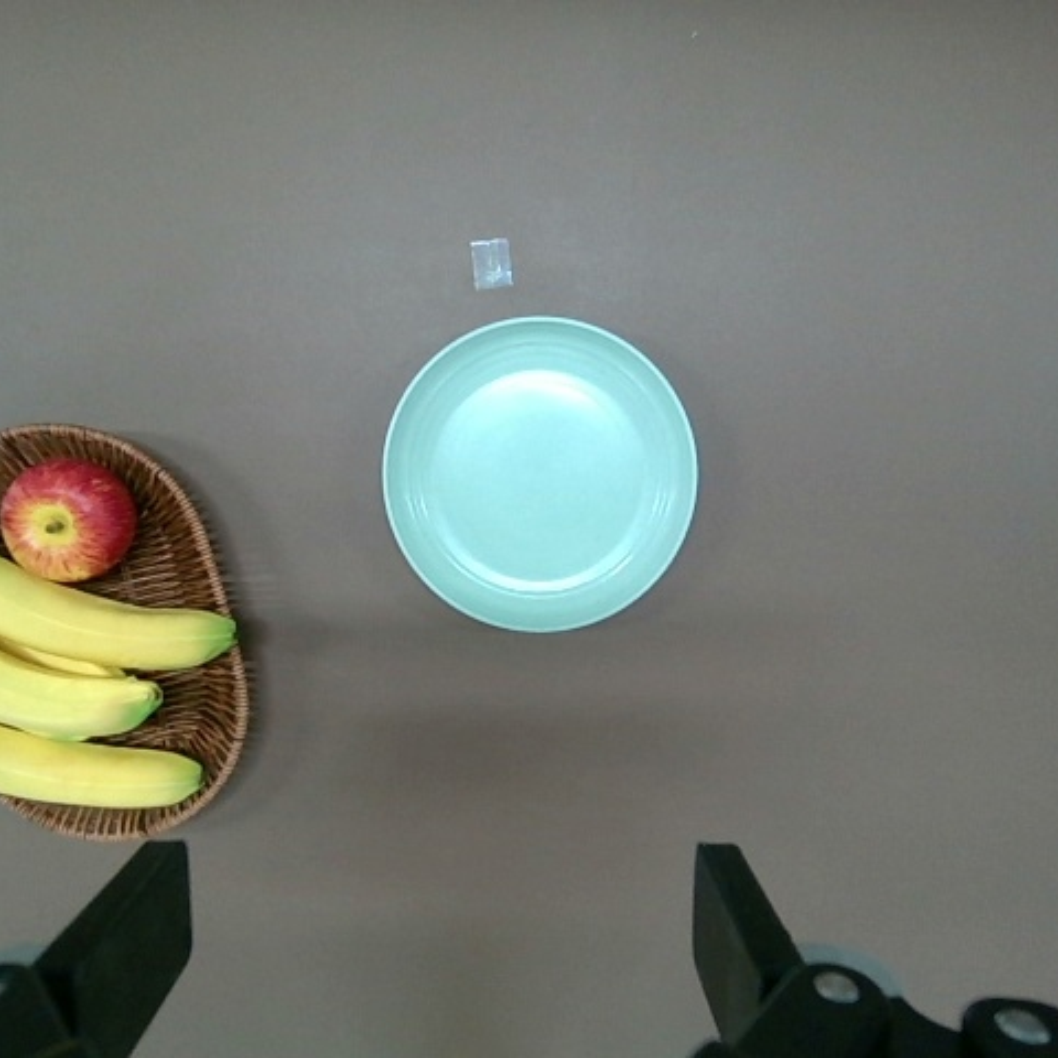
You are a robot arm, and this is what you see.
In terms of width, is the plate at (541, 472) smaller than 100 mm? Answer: No
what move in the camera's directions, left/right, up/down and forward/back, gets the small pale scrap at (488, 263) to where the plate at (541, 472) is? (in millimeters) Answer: 34 mm to the right, then 133 mm down, then 10 mm forward
